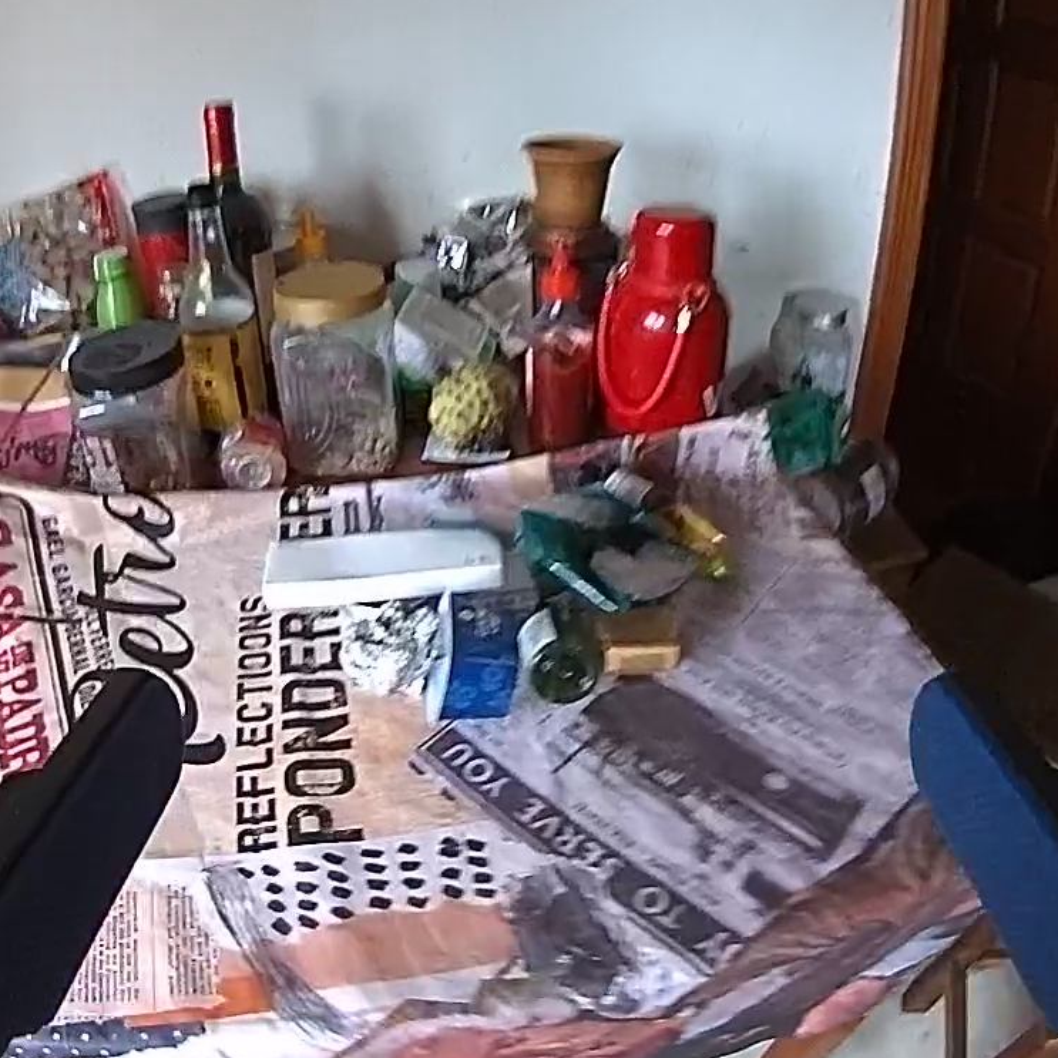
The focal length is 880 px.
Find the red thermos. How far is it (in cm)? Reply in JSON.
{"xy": [662, 341], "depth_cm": 66.7}
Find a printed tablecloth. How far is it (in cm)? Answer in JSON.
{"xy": [403, 882], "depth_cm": 39.1}
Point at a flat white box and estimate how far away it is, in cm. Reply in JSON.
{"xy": [389, 564], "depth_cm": 55.2}
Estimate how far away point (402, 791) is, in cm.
44.2
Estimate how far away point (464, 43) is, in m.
0.847
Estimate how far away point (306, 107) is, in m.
0.841
